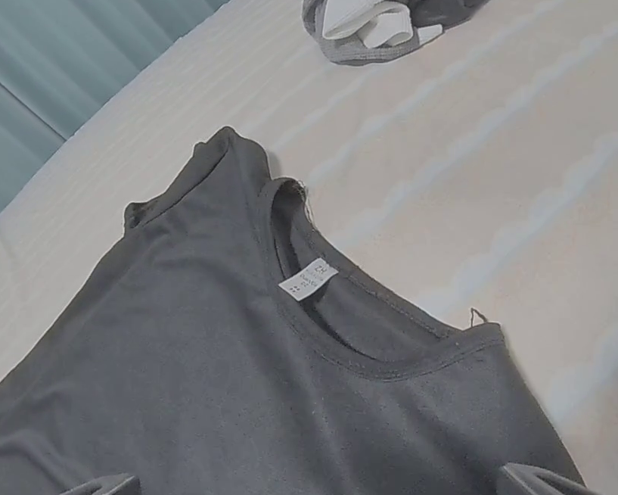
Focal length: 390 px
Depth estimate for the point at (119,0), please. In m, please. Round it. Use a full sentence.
The estimated depth of the point at (119,0) from the camera is 1.17 metres.

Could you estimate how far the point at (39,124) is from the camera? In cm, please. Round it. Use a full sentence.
The range from the camera to the point at (39,124) is 131 centimetres.

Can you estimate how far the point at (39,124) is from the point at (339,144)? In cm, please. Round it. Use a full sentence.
The actual distance between the point at (339,144) and the point at (39,124) is close to 150 centimetres.

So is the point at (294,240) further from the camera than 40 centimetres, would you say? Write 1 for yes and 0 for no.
0

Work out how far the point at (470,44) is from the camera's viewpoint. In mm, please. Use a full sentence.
From the viewpoint of this photo, the point at (470,44) is 316 millimetres away.

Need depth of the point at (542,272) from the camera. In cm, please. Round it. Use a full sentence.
Seen from the camera, the point at (542,272) lies at a depth of 17 centimetres.

